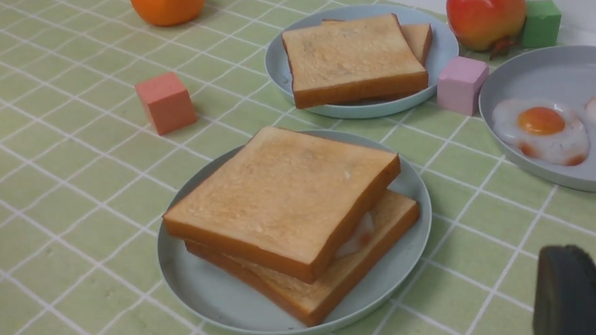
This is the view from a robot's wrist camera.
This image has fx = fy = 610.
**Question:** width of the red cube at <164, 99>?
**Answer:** 3.9 centimetres

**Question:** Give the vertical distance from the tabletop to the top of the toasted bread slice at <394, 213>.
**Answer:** 2.2 centimetres

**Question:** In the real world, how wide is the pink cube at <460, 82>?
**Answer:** 3.6 centimetres

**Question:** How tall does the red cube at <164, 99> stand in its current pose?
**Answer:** 3.6 centimetres

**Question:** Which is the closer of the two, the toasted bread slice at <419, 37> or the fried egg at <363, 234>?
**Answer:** the fried egg

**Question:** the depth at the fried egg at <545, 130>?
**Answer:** 50.2 centimetres

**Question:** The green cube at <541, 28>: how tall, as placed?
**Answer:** 3.8 centimetres

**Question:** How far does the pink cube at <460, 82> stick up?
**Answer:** 3.8 centimetres

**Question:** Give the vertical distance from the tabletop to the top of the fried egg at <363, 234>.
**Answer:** 3.1 centimetres

